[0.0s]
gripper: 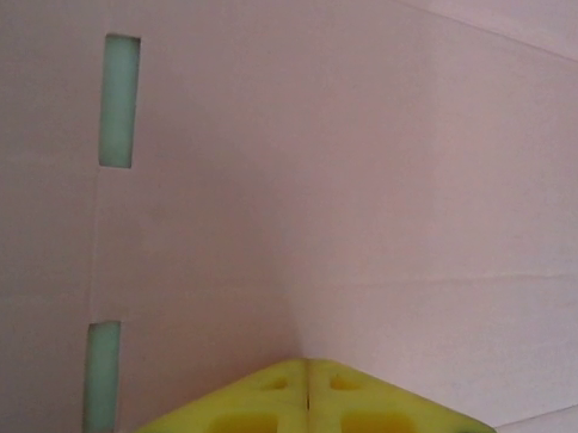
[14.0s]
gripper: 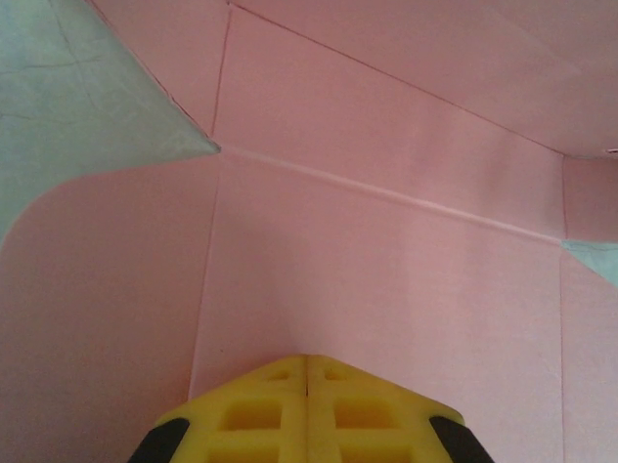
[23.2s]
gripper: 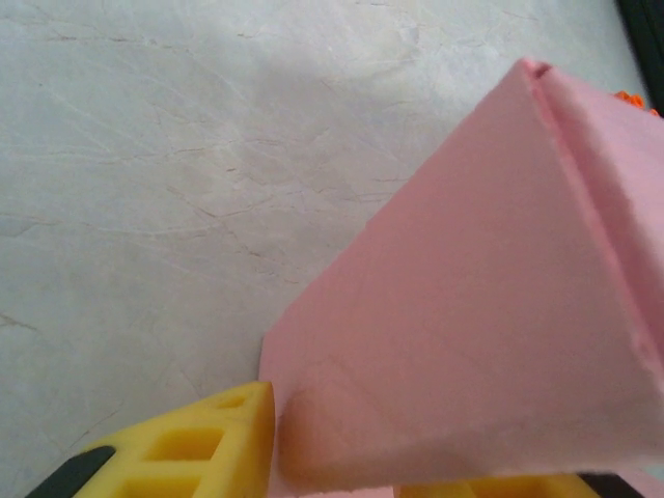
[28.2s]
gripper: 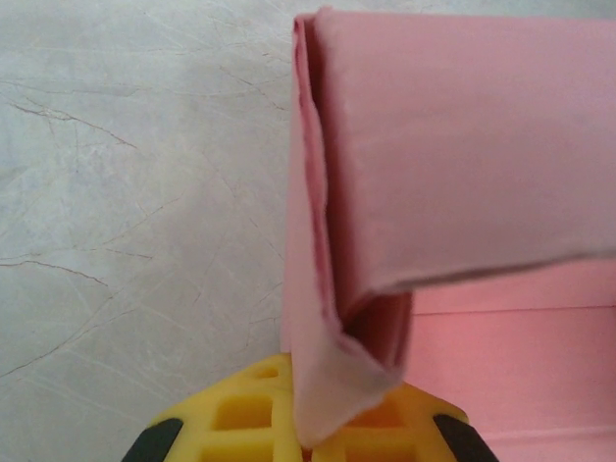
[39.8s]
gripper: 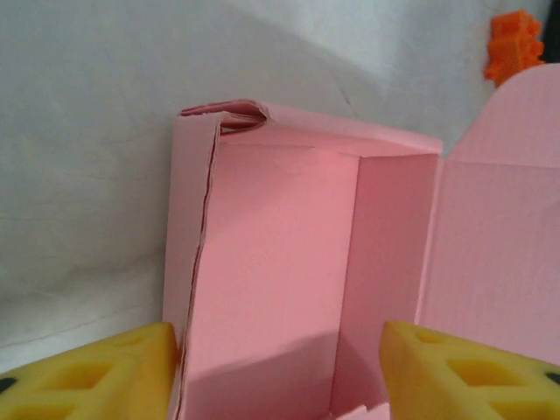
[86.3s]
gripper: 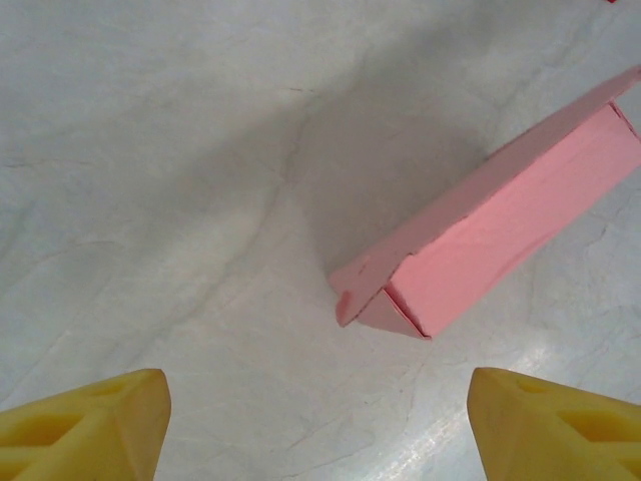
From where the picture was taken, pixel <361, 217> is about twenty-seven centimetres away.
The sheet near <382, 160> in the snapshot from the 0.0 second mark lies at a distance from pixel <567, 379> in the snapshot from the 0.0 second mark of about ten centimetres.
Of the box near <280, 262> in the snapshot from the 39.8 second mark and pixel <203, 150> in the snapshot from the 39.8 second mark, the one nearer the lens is pixel <203, 150> in the snapshot from the 39.8 second mark.
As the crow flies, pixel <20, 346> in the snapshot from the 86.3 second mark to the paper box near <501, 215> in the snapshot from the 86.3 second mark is twenty-eight centimetres.
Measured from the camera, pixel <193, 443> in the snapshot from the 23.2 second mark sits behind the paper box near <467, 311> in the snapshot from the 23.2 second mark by two centimetres.
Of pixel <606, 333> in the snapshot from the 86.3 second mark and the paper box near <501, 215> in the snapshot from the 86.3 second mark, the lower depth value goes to the paper box near <501, 215> in the snapshot from the 86.3 second mark.
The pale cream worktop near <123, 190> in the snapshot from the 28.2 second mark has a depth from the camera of fourteen centimetres.
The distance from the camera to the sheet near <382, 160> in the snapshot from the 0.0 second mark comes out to nine centimetres.
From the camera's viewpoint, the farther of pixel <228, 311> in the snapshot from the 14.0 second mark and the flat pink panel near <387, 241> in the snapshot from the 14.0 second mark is the flat pink panel near <387, 241> in the snapshot from the 14.0 second mark.
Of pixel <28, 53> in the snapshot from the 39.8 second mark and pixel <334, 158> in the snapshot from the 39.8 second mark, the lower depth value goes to pixel <28, 53> in the snapshot from the 39.8 second mark.
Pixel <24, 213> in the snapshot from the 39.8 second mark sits nine centimetres from the camera.
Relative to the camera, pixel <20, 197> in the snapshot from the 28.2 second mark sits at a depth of fourteen centimetres.
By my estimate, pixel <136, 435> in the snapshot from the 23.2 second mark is seven centimetres from the camera.
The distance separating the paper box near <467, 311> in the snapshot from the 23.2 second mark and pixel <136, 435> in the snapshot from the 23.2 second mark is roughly six centimetres.
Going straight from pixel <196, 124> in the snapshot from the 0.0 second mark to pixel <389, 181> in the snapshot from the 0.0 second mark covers four centimetres.
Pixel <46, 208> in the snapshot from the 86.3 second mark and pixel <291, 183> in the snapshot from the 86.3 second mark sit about sixteen centimetres from each other.
